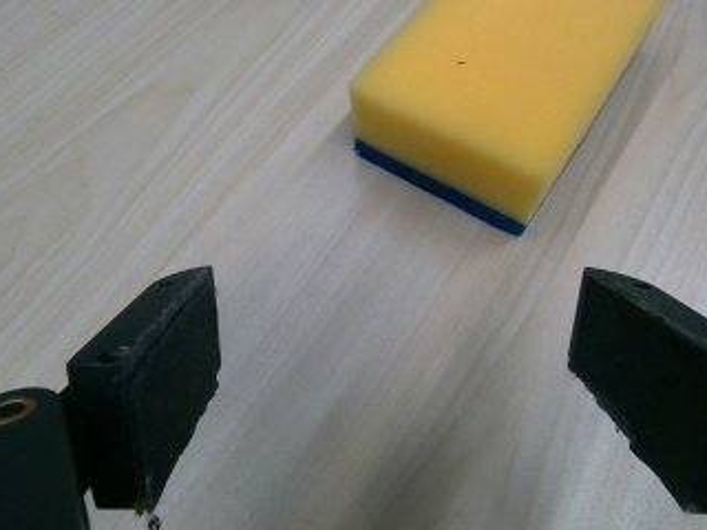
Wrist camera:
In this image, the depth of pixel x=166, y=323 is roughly 7.5 cm.
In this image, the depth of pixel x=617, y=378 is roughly 8.4 cm.
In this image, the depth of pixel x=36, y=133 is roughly 20.0 cm.
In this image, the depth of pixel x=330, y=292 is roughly 16.0 cm.
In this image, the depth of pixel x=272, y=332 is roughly 15.5 cm.
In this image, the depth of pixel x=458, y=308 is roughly 15.5 cm.
